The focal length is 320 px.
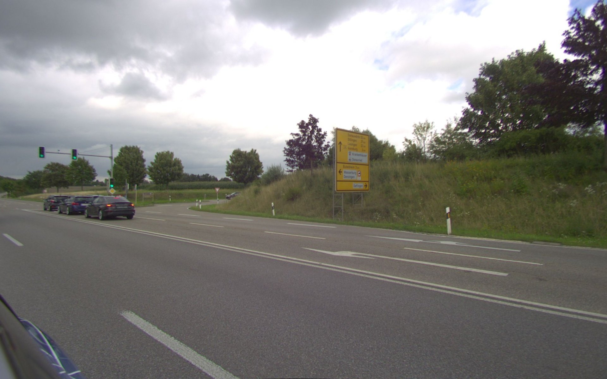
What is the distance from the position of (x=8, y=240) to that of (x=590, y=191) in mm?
22979

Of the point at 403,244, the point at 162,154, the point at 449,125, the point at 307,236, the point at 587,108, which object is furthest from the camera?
the point at 162,154

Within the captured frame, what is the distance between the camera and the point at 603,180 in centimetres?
1438

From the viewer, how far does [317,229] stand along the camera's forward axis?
1464 cm

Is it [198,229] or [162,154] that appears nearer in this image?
[198,229]

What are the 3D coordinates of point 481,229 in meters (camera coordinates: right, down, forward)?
(8.17, 1.77, 14.13)

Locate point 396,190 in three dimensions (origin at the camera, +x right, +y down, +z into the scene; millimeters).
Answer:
(6747, 176, 21783)

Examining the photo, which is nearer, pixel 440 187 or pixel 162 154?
pixel 440 187

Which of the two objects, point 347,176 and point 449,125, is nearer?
point 347,176

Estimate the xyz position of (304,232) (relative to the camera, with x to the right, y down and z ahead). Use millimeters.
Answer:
(233, 1784, 13159)

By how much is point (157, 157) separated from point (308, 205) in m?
60.4

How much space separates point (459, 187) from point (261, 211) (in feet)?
54.2

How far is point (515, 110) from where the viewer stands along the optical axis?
27205 mm

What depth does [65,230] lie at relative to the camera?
13.7 m

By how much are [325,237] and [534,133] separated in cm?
1817

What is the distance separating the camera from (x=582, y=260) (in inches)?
296

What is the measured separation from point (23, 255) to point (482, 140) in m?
27.8

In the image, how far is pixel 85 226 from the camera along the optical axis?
1545 centimetres

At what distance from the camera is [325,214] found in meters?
22.6

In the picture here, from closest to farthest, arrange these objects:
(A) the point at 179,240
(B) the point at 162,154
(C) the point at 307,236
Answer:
1. (A) the point at 179,240
2. (C) the point at 307,236
3. (B) the point at 162,154

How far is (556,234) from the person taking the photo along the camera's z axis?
12.4 m

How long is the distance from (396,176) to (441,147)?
597cm

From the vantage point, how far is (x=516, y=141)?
848 inches
